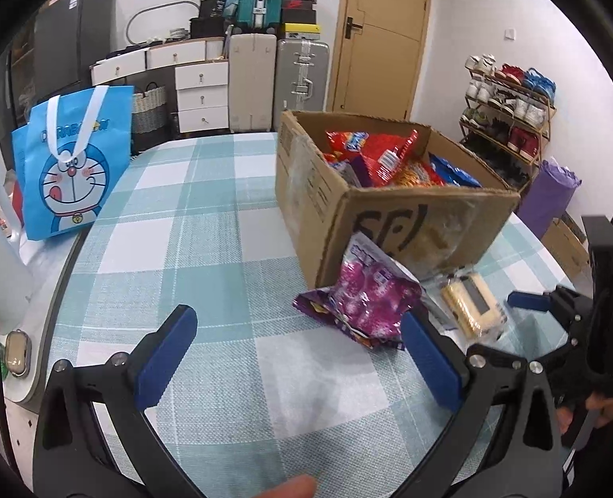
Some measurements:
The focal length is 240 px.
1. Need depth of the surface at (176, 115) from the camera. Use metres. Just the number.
1.778
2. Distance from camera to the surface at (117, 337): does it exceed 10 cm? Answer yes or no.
Yes.
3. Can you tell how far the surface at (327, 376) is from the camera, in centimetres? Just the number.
19.0
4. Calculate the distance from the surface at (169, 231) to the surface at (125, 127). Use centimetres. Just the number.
34.7
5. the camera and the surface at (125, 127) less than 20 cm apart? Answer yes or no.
No.
